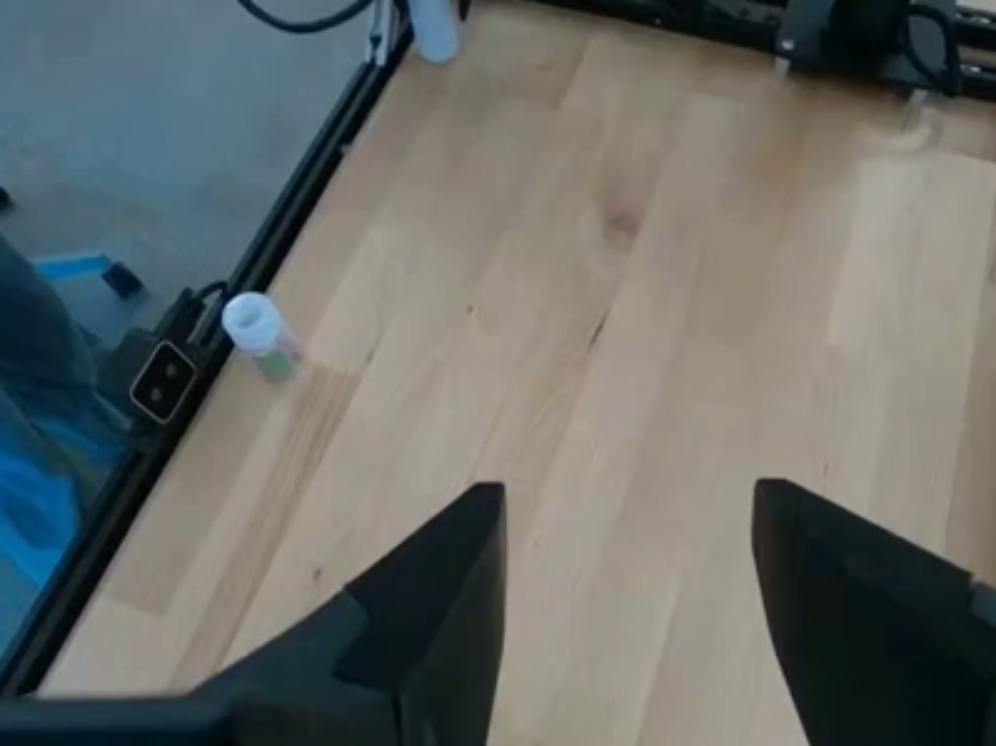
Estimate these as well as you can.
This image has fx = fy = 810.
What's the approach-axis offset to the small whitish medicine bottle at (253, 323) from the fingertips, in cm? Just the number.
38.2

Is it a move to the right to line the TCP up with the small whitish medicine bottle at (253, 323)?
no

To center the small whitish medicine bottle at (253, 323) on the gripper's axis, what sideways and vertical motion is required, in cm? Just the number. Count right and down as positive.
[-20.0, 8.7]

